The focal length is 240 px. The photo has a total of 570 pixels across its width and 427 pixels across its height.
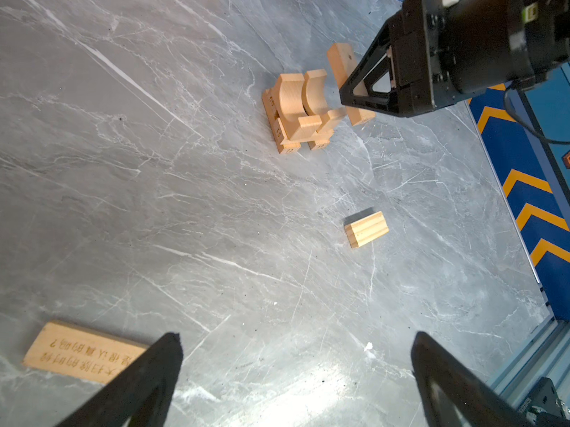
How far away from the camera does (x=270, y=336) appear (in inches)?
9.46

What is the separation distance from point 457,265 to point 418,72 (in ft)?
1.14

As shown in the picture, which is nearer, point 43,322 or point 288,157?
point 43,322

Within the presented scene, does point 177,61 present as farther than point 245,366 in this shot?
Yes

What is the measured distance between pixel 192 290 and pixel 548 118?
76.0 centimetres

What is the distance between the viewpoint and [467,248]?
40.5 cm

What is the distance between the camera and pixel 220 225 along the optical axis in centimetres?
24.6

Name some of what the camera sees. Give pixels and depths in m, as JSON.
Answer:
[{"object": "arches", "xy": [290, 96], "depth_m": 0.267}]

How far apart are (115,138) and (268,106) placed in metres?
0.16

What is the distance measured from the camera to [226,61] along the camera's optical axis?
298mm

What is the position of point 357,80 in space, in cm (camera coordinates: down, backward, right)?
(-11.5, -21.6, 6.7)

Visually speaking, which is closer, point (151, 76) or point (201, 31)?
point (151, 76)

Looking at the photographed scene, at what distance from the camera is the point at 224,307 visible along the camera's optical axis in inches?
9.05

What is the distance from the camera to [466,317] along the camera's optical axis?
0.36 m

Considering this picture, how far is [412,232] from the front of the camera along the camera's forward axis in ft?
1.18

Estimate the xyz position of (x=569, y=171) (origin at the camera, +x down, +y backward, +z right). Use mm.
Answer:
(-83, -475, 603)

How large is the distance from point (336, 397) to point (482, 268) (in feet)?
1.14

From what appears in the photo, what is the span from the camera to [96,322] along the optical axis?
19.3 cm
